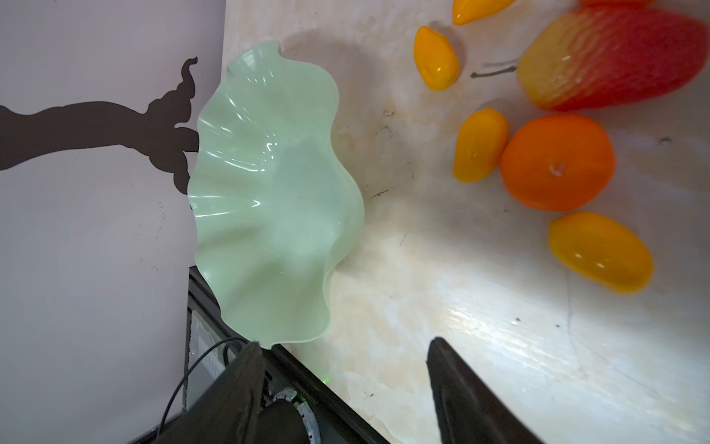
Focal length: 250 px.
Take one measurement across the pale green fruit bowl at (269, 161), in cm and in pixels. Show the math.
True size ≈ 21.3 cm
Edge pixels: (257, 44), (292, 343)
Apparent size = √((292 − 257)² + (343 − 44)²) = 301 px
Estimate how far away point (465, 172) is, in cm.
14.6
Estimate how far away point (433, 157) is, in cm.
17.3
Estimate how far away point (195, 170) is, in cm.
26.9
